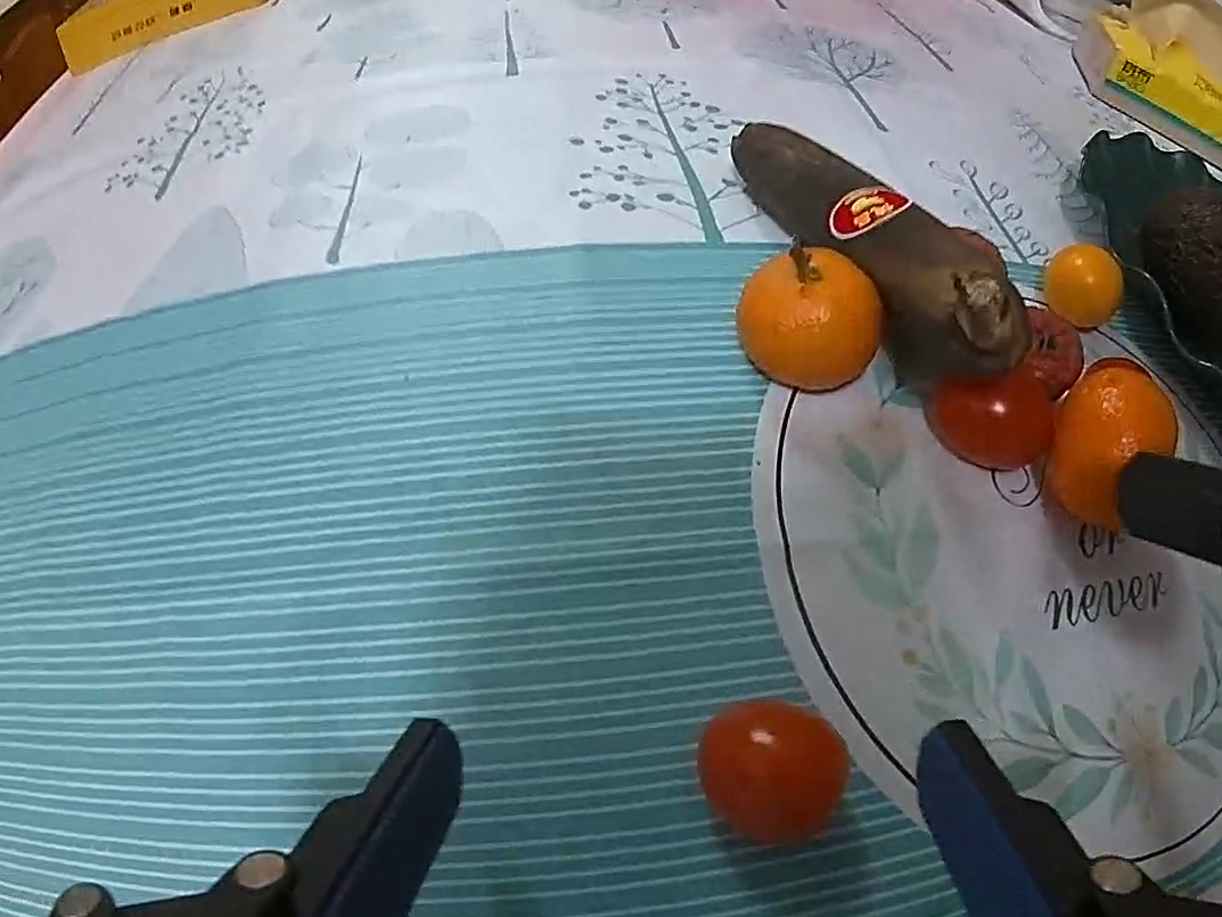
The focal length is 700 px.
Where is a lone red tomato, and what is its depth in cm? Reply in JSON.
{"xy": [773, 769], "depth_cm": 12.5}
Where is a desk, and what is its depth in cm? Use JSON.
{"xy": [116, 482], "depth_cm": 15.4}
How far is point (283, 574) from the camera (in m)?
0.150
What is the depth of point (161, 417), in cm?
16.5
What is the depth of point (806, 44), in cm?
30.4
